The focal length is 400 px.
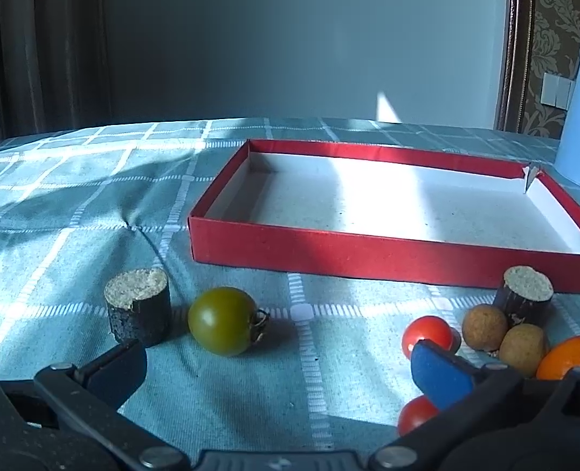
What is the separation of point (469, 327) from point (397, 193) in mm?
197

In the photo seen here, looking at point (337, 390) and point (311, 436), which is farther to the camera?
point (337, 390)

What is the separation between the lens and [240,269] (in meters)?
0.260

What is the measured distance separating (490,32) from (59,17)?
4.056 feet

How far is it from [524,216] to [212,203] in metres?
0.290

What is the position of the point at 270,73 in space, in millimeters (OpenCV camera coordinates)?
(-54, -473, 1107)

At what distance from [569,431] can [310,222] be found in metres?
0.266

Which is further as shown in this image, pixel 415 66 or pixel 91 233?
pixel 415 66

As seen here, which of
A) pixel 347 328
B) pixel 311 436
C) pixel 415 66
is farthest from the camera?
pixel 415 66

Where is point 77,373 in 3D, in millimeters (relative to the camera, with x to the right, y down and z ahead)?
(-56, 36, 92)

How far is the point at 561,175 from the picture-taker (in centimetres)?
50.0

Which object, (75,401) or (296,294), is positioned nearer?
(75,401)

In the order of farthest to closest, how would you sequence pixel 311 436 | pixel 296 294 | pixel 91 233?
pixel 91 233, pixel 296 294, pixel 311 436

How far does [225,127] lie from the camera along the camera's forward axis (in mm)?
581

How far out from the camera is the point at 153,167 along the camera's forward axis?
422mm

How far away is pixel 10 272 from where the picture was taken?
0.784 ft

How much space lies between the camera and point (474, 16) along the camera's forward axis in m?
0.918

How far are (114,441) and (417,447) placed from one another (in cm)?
5.5

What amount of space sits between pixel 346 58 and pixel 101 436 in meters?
1.146

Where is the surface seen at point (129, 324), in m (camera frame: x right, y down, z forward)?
(-0.079, 0.043, 0.184)

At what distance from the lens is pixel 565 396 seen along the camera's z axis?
0.226 ft

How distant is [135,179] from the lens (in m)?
0.386

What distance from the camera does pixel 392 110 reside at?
3.609 ft
